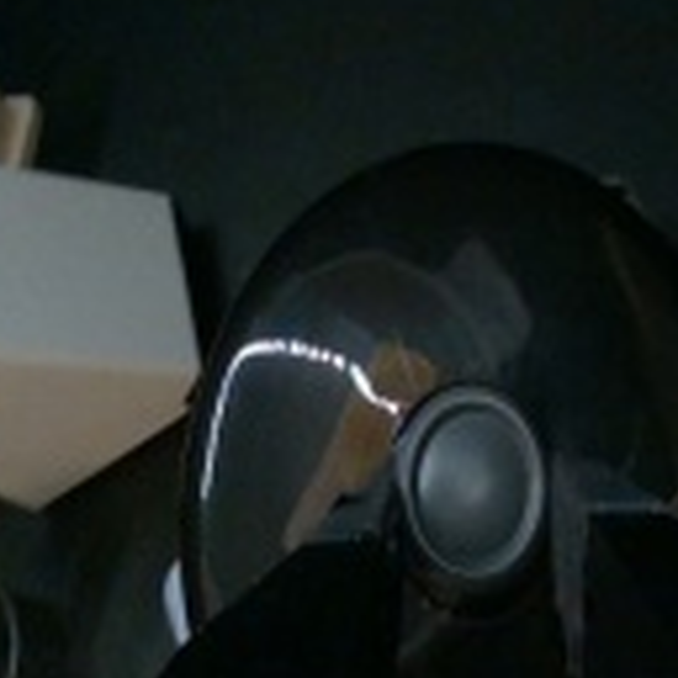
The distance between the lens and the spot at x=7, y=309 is 35.9 cm.
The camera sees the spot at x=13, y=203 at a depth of 38.6 cm.
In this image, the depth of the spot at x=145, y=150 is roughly 52.5 cm.
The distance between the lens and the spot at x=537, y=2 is 42.3 cm.
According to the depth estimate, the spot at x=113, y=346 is 38.9 cm from the camera.
